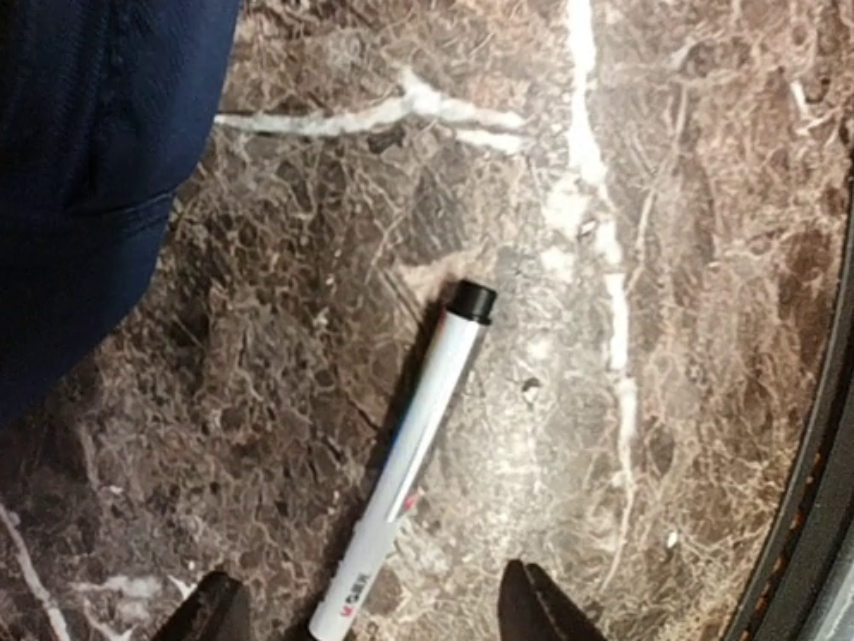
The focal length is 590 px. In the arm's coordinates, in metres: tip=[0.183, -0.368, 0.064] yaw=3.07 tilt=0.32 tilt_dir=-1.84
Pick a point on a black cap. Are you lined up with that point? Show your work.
Black cap: at (473, 301)
Where the gripper would land: (362, 495)
Offset right in the picture ≈ 0.024 m
Offset up in the picture ≈ 0.046 m
Picture right, in the arm's axes = (cos(yaw), sin(yaw)) = (cos(3.07), sin(3.07)) = (-0.997, 0.072)
Picture up, in the arm's axes = (-sin(yaw), cos(yaw)) = (-0.072, -0.997)
Move = offset right × picture right + offset up × picture up = 0.024 × (-0.997, 0.072) + 0.046 × (-0.072, -0.997) = (-0.027, -0.044) m
New position = tip + move = (0.183, -0.368) + (-0.027, -0.044) = (0.156, -0.412) m
Length of the move = √((-0.027)² + (-0.044)²) = 0.052 m
Lined up (within 0.02 m)? 0.052 ≥ 0.02, so no
